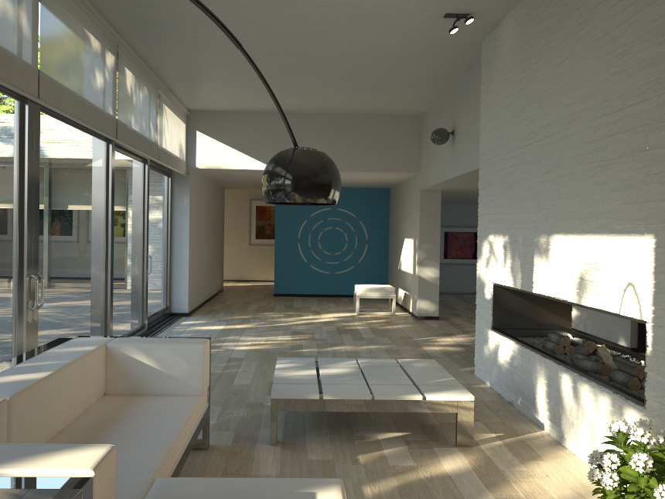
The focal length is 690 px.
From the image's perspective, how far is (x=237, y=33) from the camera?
20.2 feet

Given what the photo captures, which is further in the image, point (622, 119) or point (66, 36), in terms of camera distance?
point (66, 36)

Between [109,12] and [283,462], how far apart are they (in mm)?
3932

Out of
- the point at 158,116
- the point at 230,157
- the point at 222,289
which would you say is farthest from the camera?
the point at 222,289

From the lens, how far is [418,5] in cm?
533

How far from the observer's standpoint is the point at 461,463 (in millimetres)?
3834

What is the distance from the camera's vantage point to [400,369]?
16.1 feet

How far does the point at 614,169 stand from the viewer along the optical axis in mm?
3614

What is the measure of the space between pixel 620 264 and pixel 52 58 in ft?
12.4

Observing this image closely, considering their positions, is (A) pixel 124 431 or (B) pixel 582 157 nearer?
(A) pixel 124 431

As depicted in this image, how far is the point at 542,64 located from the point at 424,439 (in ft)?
8.59

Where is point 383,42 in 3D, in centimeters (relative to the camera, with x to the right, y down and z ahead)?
(47, -192, 636)

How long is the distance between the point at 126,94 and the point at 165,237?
3579 mm

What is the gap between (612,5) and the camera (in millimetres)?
3651

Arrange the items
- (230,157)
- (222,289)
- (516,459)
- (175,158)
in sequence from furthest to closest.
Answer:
(222,289) > (230,157) > (175,158) > (516,459)

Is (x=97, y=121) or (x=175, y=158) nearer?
(x=97, y=121)

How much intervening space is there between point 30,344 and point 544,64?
3.86 metres

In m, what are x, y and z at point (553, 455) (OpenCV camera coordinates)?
(1.29, 1.20, 4.02)

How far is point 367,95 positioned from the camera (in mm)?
8809

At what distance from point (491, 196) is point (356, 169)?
4494 mm

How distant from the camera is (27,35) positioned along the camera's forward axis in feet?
13.7

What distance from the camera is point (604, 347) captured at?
14.6 feet

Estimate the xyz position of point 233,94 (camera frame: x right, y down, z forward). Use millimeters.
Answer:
(-1281, -2009, 8881)
